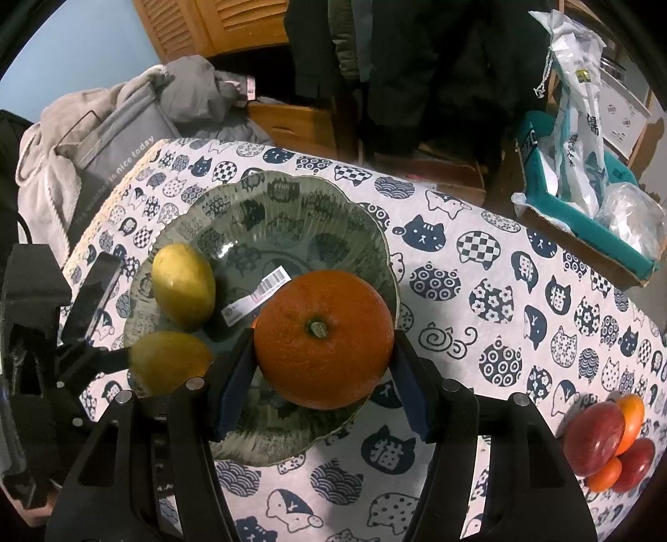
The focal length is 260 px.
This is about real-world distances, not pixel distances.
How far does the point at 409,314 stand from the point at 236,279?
0.540ft

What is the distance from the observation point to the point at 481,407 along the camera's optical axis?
6.3cm

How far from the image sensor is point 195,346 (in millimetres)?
161

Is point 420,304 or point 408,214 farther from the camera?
point 408,214

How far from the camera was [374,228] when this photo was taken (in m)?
0.178

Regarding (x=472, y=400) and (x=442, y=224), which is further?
(x=442, y=224)

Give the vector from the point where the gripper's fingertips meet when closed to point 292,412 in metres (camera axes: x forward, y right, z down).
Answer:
(0.050, -0.025, 0.076)

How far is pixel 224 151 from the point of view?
0.313 m

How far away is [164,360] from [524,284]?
0.282 meters

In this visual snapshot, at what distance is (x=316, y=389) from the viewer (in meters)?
0.090

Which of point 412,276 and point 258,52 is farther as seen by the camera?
point 258,52

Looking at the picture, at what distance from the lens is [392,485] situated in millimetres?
124

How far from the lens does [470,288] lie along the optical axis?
17.8 cm

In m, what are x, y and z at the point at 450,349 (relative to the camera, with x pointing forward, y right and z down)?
(0.163, 0.092, 0.058)

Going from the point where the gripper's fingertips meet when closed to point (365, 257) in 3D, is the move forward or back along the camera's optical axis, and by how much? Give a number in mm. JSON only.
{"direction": "forward", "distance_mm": 76}

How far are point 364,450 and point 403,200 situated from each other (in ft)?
0.705

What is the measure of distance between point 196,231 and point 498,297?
29.9cm

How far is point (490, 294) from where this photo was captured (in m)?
0.170

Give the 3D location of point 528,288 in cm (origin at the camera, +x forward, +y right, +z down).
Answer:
(16.7, 17.6, 1.6)

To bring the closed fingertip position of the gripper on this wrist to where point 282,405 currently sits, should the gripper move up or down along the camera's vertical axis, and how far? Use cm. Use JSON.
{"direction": "down", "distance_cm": 7.2}

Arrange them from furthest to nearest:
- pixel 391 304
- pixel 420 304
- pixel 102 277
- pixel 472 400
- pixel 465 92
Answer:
pixel 465 92 > pixel 102 277 > pixel 420 304 > pixel 391 304 > pixel 472 400

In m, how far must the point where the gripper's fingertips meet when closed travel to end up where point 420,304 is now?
0.096

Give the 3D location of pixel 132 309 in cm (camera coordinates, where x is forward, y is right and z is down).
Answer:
(20.1, -18.7, 4.0)

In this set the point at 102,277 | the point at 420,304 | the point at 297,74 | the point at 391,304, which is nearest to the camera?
the point at 391,304

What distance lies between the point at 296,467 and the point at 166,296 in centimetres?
17.4

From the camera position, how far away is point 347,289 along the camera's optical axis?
101mm

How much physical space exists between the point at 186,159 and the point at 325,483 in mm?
436
